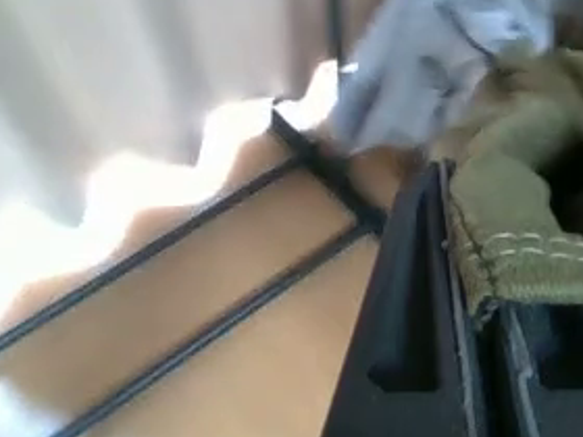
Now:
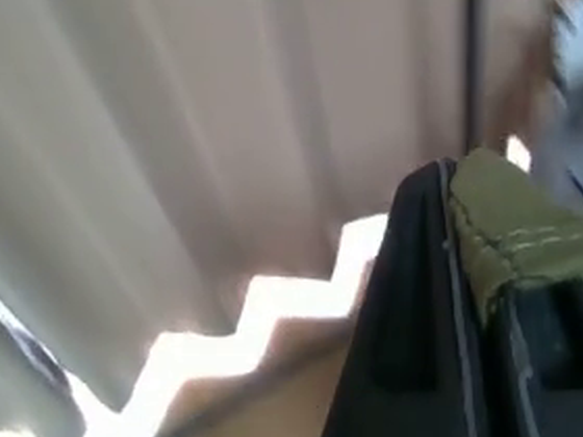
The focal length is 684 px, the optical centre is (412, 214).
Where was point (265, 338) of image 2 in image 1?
[121, 230]
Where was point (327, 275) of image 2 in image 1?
[191, 161]
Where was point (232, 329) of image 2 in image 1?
[78, 221]
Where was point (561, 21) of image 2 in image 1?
out of view
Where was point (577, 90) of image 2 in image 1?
out of view
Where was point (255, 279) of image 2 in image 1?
[104, 162]
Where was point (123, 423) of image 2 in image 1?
out of view
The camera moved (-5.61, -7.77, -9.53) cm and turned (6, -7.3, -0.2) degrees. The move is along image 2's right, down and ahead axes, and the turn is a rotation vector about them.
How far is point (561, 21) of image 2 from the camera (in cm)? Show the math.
In image 1: out of view, so can't triangulate
Depth ≈ 87.8 cm
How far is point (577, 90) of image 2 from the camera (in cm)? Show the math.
In image 1: out of view, so can't triangulate
Depth ≈ 68.7 cm
